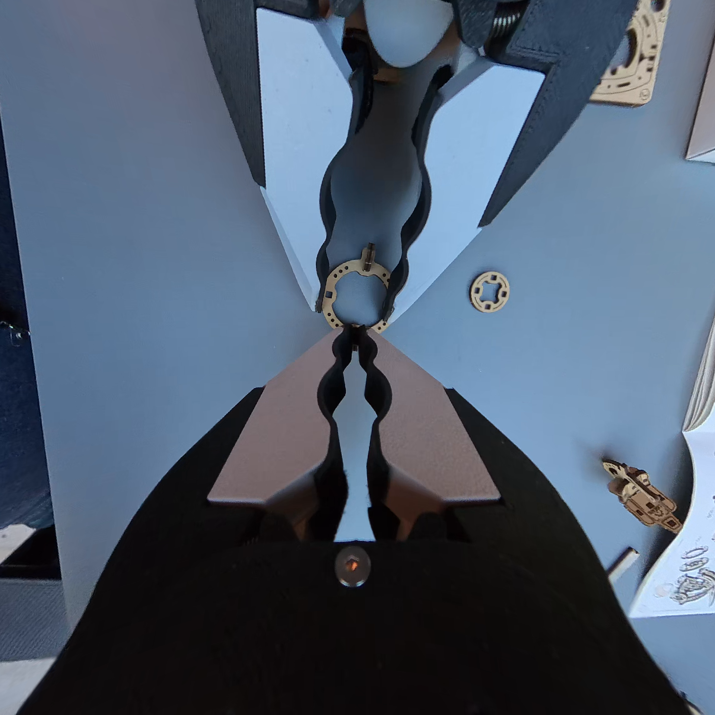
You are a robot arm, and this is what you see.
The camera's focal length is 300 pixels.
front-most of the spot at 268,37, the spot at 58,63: spot at 268,37
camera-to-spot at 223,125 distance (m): 0.138
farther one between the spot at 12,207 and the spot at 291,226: spot at 12,207
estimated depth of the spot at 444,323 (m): 0.167
